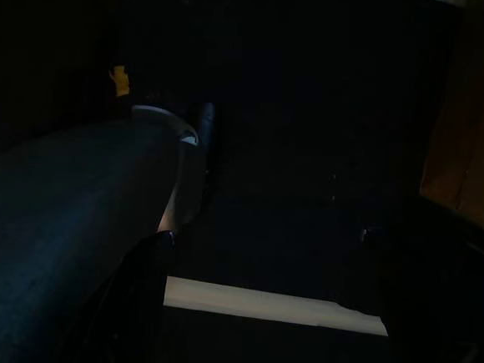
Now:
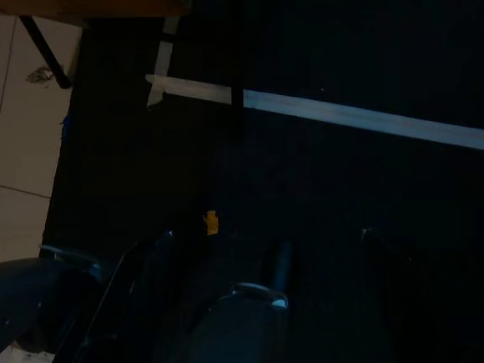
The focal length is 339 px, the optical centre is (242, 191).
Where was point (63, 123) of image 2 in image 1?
out of view
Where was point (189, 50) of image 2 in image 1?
out of view
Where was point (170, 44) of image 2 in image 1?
out of view
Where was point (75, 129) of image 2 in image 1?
out of view
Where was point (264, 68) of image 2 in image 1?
out of view
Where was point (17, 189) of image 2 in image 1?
out of view
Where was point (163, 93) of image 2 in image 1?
out of view
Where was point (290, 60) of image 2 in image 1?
out of view
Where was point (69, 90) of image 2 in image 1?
out of view
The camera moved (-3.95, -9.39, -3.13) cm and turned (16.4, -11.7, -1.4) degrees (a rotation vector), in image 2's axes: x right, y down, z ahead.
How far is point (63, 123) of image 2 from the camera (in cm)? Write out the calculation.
Same point in image 1: out of view, so can't triangulate
Estimated depth ~ 73.5 cm
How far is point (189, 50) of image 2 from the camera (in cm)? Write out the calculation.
Same point in image 1: out of view, so can't triangulate
Estimated depth ~ 70.1 cm
